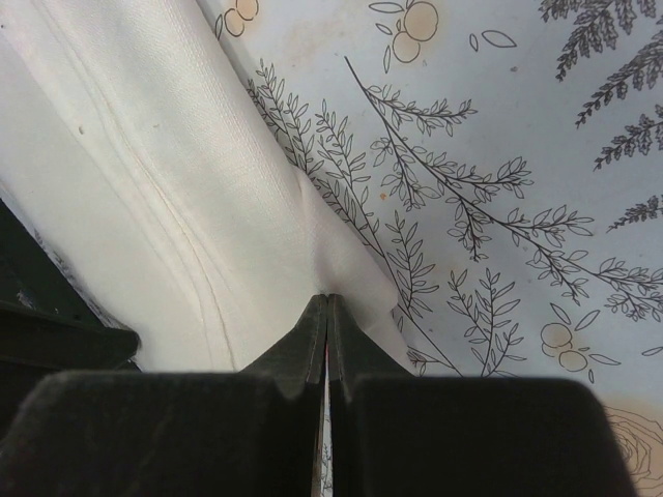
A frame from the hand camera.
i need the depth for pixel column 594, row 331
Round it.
The depth is 0.13 meters.
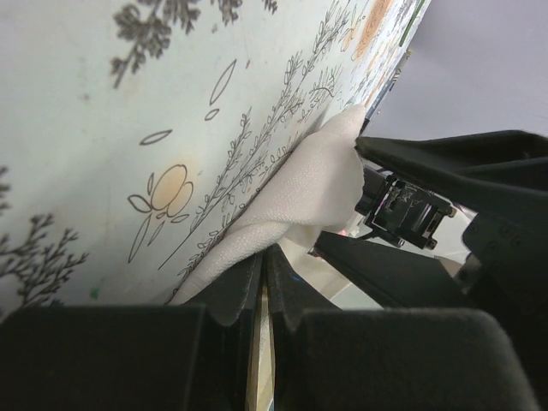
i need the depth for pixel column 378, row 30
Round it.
The depth is 0.19 meters.
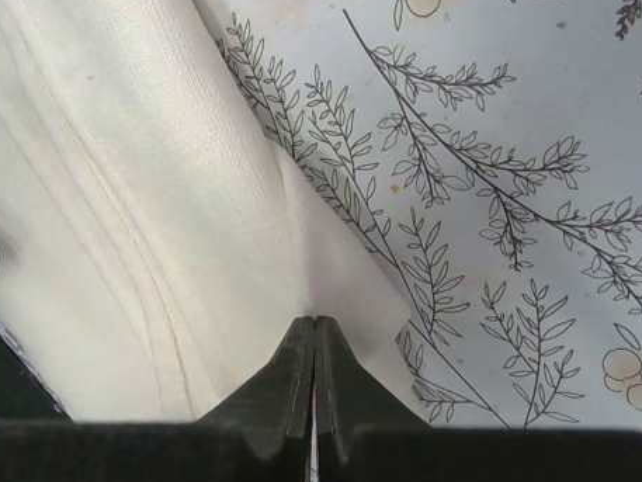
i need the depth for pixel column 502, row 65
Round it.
The depth is 0.12 meters.
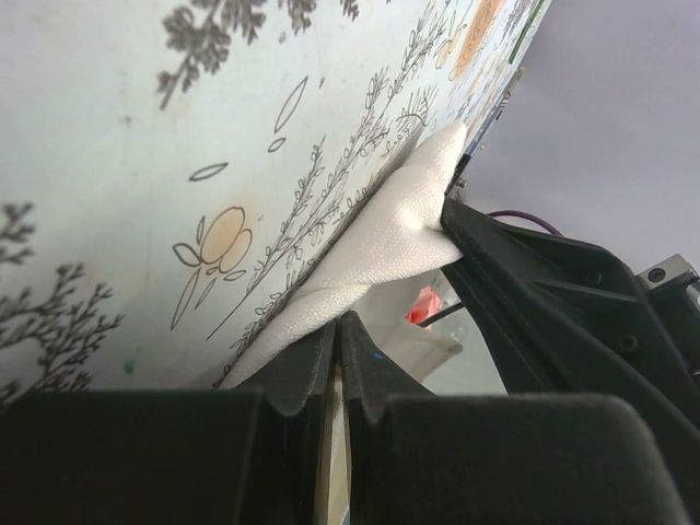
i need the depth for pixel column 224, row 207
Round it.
The depth is 0.06 meters.
